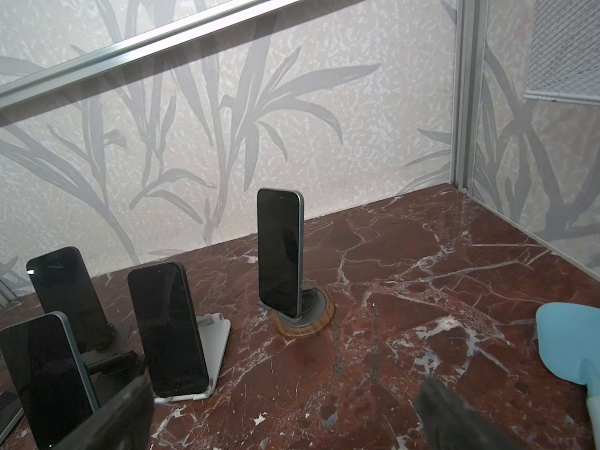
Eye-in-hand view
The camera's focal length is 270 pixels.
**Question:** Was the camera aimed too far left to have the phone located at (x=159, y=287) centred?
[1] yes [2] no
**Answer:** 2

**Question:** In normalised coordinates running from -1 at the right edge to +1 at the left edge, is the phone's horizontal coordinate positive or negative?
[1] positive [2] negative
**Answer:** 1

